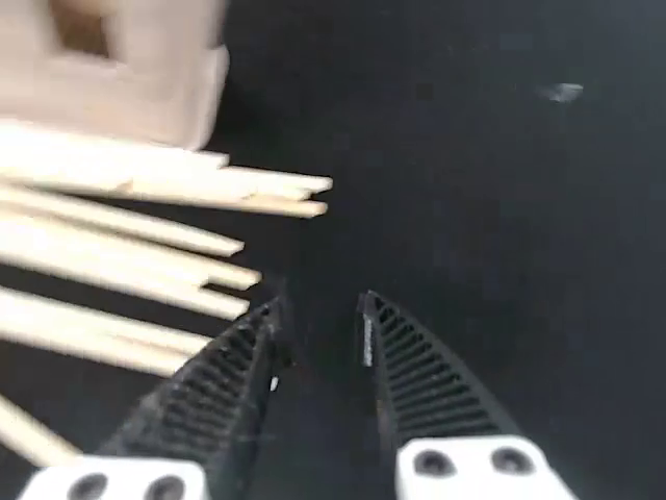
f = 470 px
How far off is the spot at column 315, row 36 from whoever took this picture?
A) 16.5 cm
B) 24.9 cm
B)
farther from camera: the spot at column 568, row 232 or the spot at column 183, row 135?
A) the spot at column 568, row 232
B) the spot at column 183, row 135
A)
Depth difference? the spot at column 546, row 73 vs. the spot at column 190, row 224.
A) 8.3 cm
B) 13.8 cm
A)
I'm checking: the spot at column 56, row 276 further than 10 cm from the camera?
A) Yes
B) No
A)
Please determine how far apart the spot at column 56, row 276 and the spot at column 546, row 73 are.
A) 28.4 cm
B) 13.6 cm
A)
